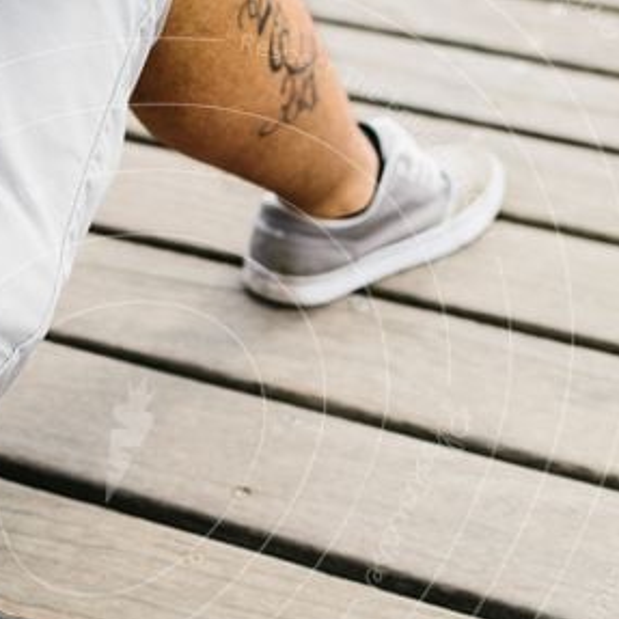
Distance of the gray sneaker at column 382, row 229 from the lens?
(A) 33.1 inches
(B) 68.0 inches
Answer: B
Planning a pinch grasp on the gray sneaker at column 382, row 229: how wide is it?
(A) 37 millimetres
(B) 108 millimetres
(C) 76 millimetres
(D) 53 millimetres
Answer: B
